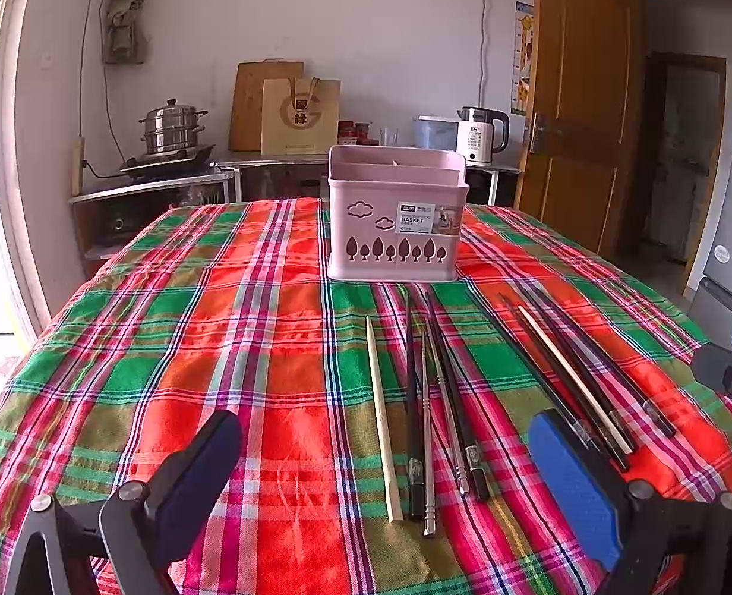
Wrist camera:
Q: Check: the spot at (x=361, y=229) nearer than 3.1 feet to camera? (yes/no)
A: Yes.
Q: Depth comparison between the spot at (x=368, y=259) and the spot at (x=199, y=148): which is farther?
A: The spot at (x=199, y=148).
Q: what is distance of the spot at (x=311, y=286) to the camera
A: 1.2 feet.
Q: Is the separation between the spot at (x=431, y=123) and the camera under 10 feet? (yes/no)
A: Yes.
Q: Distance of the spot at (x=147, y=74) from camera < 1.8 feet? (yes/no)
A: No.
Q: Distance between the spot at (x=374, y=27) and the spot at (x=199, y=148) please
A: 3.2 feet.
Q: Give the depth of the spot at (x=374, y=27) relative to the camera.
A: 4.6 feet.
